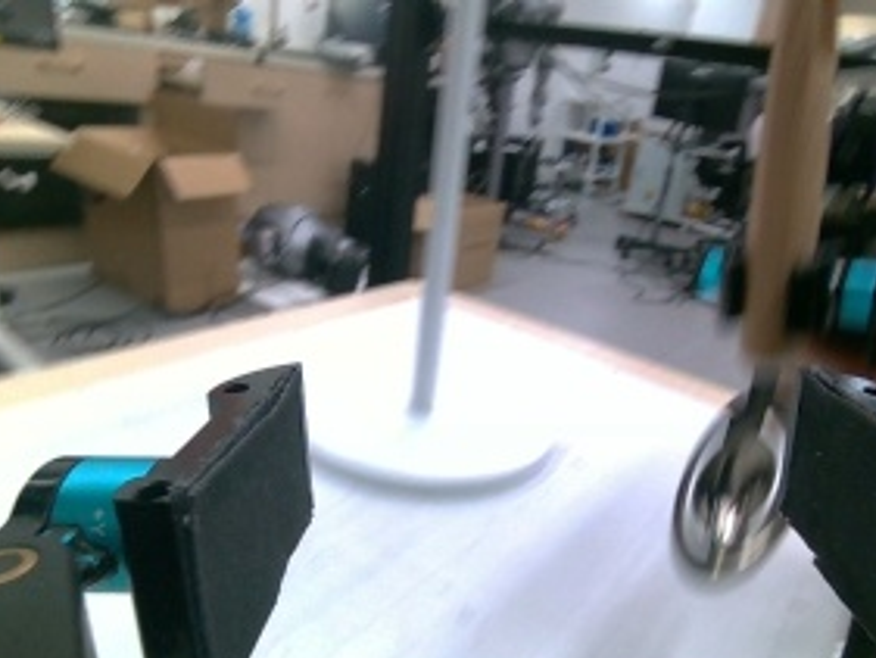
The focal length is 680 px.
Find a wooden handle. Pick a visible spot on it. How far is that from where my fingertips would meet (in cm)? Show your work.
Where the fingertips would meet: pixel (538, 419), depth ≈ 11.4 cm
Wooden handle: pixel (780, 222), depth ≈ 19.9 cm
Forward = object depth - fingertip depth = 19.9 - 11.4 = 8.5 cm
Right of the fingertips ≈ 7.9 cm
Down from the fingertips ≈ -5.2 cm
Total distance = √(forward² + right² + down²) = √(8.5² + 7.9² + (-5.2)²) = 12.7 cm
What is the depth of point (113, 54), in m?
2.373
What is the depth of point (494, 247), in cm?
305.2
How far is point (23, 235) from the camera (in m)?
2.303
